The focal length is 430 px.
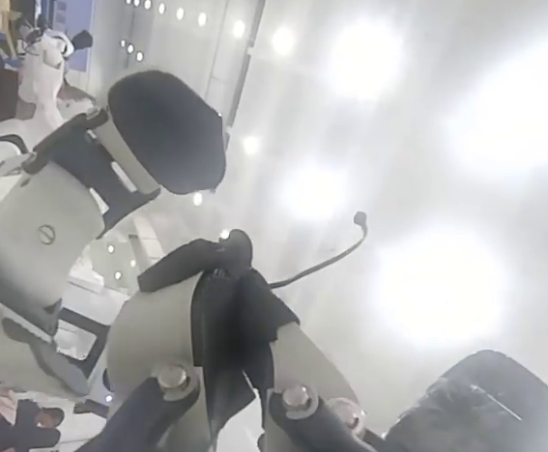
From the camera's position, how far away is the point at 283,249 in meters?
4.55

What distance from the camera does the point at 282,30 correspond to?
4.92 meters

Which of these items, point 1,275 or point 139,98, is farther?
point 139,98

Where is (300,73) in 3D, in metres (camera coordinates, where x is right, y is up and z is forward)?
(0.229, 1.455, 4.612)

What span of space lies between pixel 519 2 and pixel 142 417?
10.228 ft

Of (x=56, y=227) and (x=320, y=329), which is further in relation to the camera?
(x=320, y=329)

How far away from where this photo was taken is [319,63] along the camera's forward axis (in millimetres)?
4277

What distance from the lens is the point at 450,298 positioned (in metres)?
2.50

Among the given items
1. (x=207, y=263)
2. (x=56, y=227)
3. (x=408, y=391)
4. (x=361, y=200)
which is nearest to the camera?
(x=207, y=263)

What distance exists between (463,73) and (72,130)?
9.831 ft

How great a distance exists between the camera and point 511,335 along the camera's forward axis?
2.32 meters

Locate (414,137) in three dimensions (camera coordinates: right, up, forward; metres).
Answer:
(0.918, 0.548, 3.078)

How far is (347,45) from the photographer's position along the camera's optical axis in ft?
12.64

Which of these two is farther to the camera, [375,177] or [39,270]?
[375,177]

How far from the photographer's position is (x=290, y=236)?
444.3cm

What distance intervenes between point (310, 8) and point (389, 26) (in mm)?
1322

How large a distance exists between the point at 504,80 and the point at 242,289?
2794 mm

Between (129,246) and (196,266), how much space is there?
21.560ft

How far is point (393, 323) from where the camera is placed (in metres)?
2.90

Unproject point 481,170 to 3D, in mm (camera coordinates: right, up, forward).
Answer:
(1172, 280, 2630)

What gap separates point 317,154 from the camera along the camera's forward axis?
4.10 meters

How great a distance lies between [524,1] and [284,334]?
3.05m

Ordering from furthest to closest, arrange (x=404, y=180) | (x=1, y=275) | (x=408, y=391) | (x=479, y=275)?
(x=404, y=180) → (x=408, y=391) → (x=479, y=275) → (x=1, y=275)
